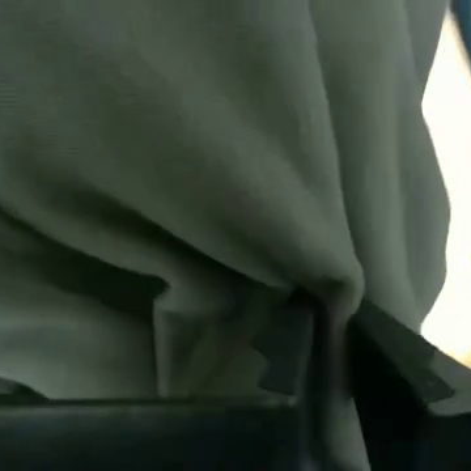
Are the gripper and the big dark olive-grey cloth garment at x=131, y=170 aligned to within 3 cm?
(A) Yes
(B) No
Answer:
B
